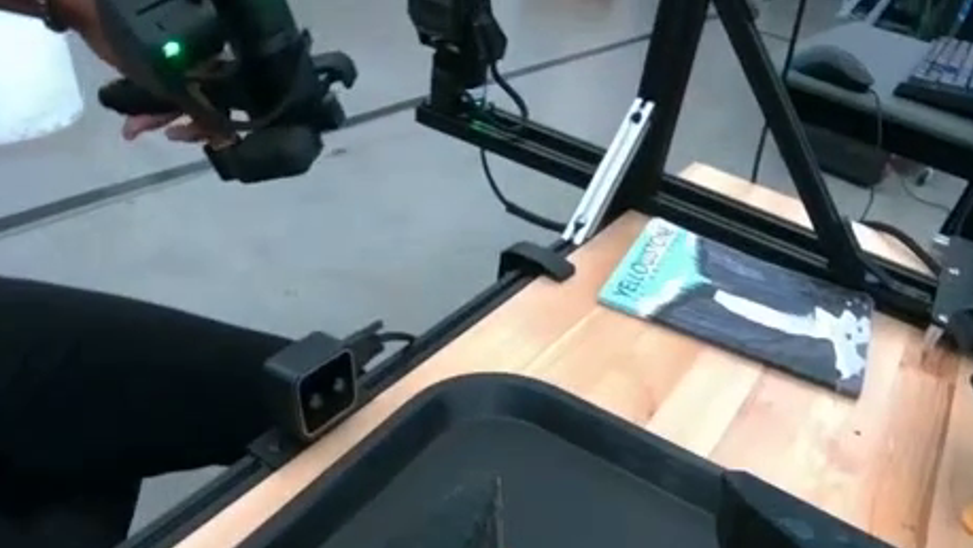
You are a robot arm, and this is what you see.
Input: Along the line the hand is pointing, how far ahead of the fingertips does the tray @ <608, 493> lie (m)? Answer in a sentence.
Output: It's 0.258 m.
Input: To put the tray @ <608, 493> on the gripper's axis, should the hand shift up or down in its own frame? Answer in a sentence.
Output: The gripper should go down.
